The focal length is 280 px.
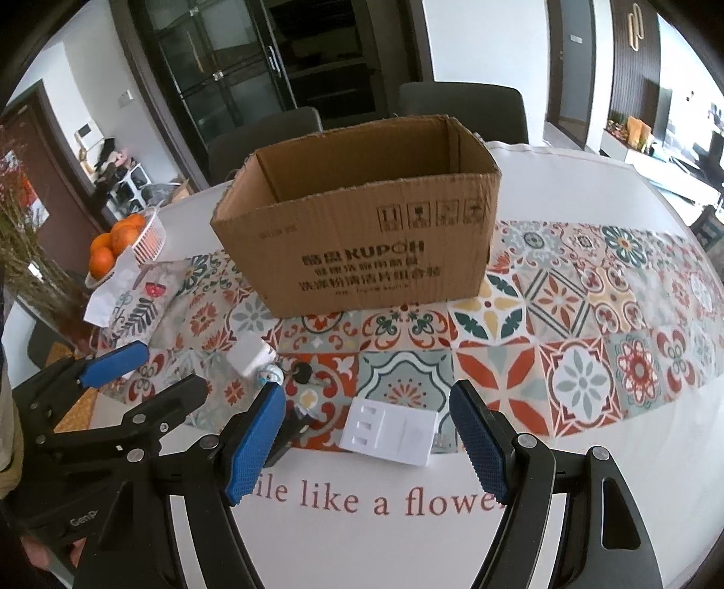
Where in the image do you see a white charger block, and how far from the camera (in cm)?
[249, 356], 26.6 cm

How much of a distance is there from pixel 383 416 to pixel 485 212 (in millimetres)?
183

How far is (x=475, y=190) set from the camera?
0.564ft

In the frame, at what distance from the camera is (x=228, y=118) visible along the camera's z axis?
3.968ft

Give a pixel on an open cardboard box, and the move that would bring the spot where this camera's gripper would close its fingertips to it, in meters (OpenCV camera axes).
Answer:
(362,236), offset (-0.004, -0.095, 0.083)

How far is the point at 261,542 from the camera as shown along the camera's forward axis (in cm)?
18.3

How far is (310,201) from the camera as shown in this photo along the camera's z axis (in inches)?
7.20

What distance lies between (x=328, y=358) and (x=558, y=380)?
0.235m

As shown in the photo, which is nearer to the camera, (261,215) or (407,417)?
(261,215)

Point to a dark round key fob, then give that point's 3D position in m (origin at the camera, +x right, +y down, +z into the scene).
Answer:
(302, 374), at (-0.064, 0.063, 0.272)

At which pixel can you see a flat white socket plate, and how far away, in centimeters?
[389, 431], 21.5 centimeters

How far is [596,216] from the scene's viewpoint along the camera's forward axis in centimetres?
32.8

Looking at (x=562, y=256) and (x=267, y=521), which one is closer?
(x=267, y=521)

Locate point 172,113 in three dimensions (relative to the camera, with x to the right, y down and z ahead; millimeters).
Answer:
(-1196, -1219, 1068)

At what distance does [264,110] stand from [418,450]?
170.4 centimetres

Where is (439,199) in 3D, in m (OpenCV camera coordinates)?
(0.052, -0.079, 0.181)

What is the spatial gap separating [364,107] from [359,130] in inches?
125.63

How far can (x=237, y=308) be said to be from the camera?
0.345m

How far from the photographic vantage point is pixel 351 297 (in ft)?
0.931

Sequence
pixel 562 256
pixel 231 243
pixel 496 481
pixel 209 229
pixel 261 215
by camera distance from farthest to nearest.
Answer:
pixel 209 229 → pixel 562 256 → pixel 231 243 → pixel 261 215 → pixel 496 481

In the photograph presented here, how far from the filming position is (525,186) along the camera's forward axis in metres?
0.391
